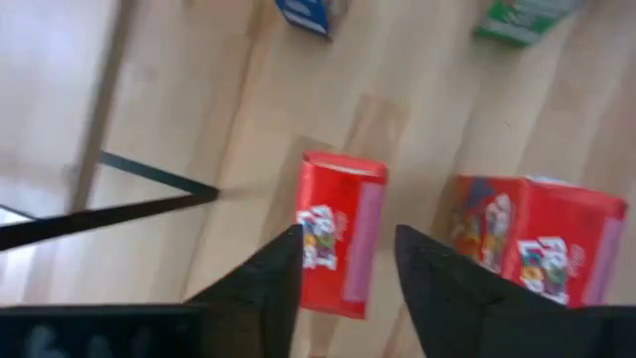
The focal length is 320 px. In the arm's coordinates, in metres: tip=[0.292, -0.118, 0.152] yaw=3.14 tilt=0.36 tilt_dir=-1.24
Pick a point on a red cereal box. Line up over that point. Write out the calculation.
Red cereal box: pixel (343, 180)
Spot straight below the gripper: (353, 224)
Error right in the picture ≈ -0.004 m
Error up in the picture ≈ 0.020 m
Picture right, in the arm's axes = (cos(yaw), sin(yaw)) = (cos(3.14), sin(3.14)) = (-1.000, 0.002)
Picture up, in the arm's axes = (-sin(yaw), cos(yaw)) = (-0.002, -1.000)
Move = error right * picture right + error up * picture up = -0.004 * (-1.000, 0.002) + 0.020 * (-0.002, -1.000) = (0.004, -0.020) m
New position = tip + move = (0.292, -0.118) + (0.004, -0.020) = (0.296, -0.138) m
Length of the move = sqrt(0.004^2 + (-0.020)^2) = 0.02040 m
Lined up before the move (within 0.02 m)? 0.02040 >= 0.02, so no
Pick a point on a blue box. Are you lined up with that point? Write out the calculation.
Blue box: pixel (316, 15)
Spot straight below the gripper: (353, 224)
Error right in the picture ≈ -0.026 m
Error up in the picture ≈ 0.133 m
Picture right, in the arm's axes = (cos(yaw), sin(yaw)) = (cos(3.14), sin(3.14)) = (-1.000, 0.002)
Picture up, in the arm's axes = (-sin(yaw), cos(yaw)) = (-0.002, -1.000)
Move = error right * picture right + error up * picture up = -0.026 * (-1.000, 0.002) + 0.133 * (-0.002, -1.000) = (0.026, -0.133) m
New position = tip + move = (0.292, -0.118) + (0.026, -0.133) = (0.318, -0.251) m
Length of the move = sqrt(0.026^2 + (-0.133)^2) = 0.136 m
Lined up (within 0.02 m)? 0.136 >= 0.02, so no
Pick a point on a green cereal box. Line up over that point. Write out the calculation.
Green cereal box: pixel (518, 21)
Spot straight below the gripper: (353, 224)
Error right in the picture ≈ 0.106 m
Error up in the picture ≈ 0.121 m
Picture right, in the arm's axes = (cos(yaw), sin(yaw)) = (cos(3.14), sin(3.14)) = (-1.000, 0.002)
Picture up, in the arm's axes = (-sin(yaw), cos(yaw)) = (-0.002, -1.000)
Move = error right * picture right + error up * picture up = 0.106 * (-1.000, 0.002) + 0.121 * (-0.002, -1.000) = (-0.106, -0.121) m
New position = tip + move = (0.292, -0.118) + (-0.106, -0.121) = (0.186, -0.239) m
Length of the move = sqrt((-0.106)^2 + (-0.121)^2) = 0.161 m
Lined up before the move (within 0.02 m)? 0.161 >= 0.02, so no
